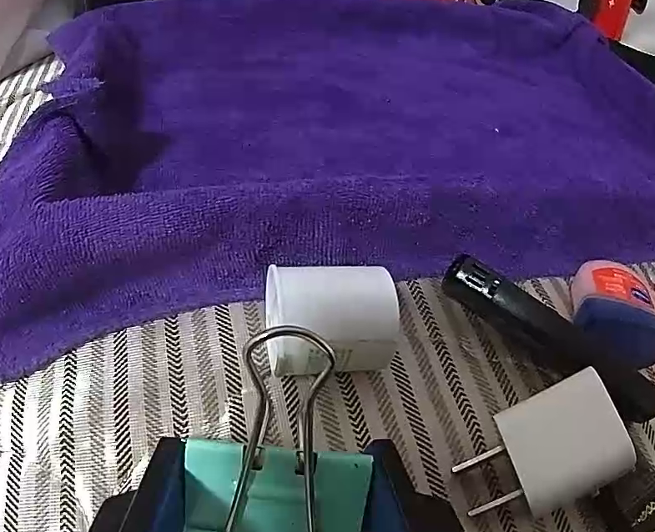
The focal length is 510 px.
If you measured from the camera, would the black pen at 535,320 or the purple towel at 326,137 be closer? the black pen
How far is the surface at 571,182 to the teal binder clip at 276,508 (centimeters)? 14 cm
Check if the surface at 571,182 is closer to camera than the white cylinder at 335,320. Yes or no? no
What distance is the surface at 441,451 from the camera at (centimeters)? 13 cm
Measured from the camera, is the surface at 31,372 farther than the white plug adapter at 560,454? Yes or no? yes
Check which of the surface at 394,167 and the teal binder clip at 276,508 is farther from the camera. the surface at 394,167
